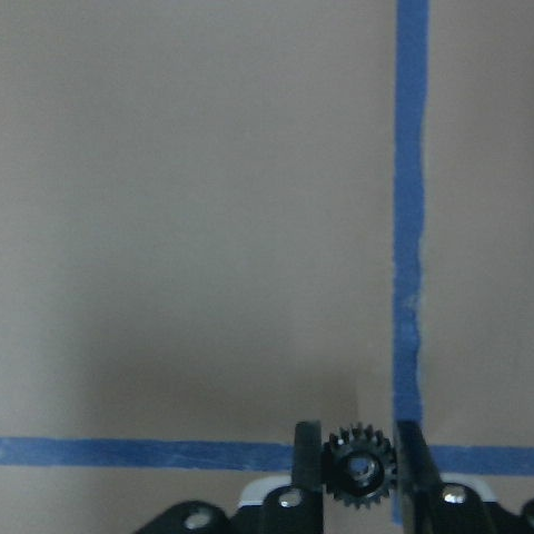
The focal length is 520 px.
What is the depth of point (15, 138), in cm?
16.8
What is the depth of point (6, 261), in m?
0.172
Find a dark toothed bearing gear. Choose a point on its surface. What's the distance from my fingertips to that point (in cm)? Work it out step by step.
Where the fingertips would meet: pixel (356, 454), depth ≈ 16.0 cm
Dark toothed bearing gear: pixel (359, 456), depth ≈ 14.7 cm
Forward = object depth - fingertip depth = 14.7 - 16.0 = -1.3 cm
Right of the fingertips ≈ 0.0 cm
Down from the fingertips ≈ -0.4 cm
Straight-line distance = √(forward² + right² + down²) = √((-1.3)² + 0.0² + (-0.4)²) = 1.4 cm
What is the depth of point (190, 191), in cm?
16.8
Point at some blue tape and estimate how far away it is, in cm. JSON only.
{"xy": [411, 41], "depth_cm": 16.0}
